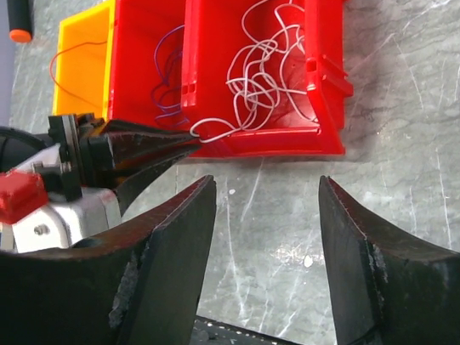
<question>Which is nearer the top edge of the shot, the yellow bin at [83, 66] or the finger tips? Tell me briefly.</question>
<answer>The yellow bin at [83, 66] is closer to the top edge than the finger tips.</answer>
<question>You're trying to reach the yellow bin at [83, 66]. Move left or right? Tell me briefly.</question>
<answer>Left!</answer>
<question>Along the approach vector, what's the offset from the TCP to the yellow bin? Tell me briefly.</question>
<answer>That'd be 276 mm.</answer>
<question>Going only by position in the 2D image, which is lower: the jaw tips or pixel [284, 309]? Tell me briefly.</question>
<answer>In the 2D image, pixel [284, 309] appears lower than the jaw tips.</answer>
